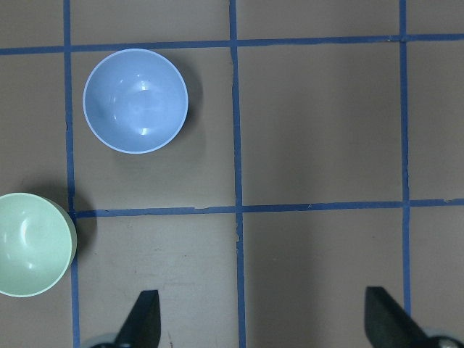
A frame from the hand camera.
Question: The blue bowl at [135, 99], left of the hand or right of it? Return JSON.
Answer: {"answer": "left"}

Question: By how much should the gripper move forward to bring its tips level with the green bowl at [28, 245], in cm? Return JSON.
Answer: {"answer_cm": 31.2}

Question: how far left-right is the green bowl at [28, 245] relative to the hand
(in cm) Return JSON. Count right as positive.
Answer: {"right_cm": -31.0}

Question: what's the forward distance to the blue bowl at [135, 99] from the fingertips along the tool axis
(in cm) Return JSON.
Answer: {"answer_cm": 33.5}

